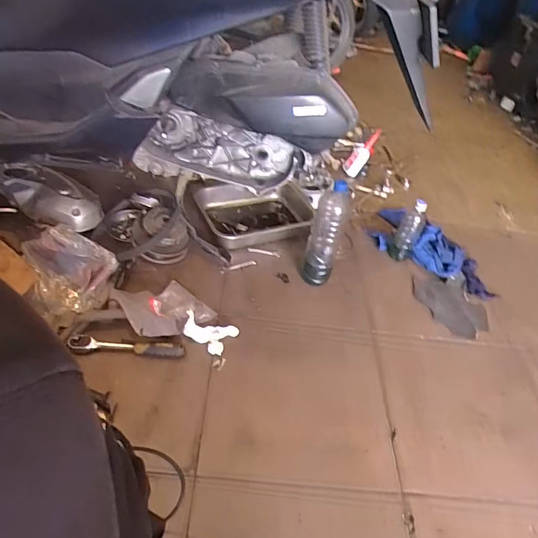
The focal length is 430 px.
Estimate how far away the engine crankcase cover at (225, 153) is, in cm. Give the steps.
Edges: (147, 134), (289, 176)
Actual size ≈ 39.0 cm
Apparent size = √((289 − 147)² + (176 − 134)²) = 148 px
Distance from the camera = focal length × actual size / apparent size = 430 × 39.0 / 148 = 113.3 cm
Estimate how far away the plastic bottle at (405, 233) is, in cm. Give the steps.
Edges: (426, 202), (391, 258)
Actual size ≈ 19.9 cm
Apparent size = √((426 − 391)² + (258 − 202)²) = 66 px
Distance from the camera = focal length × actual size / apparent size = 430 × 19.9 / 66 = 129.7 cm
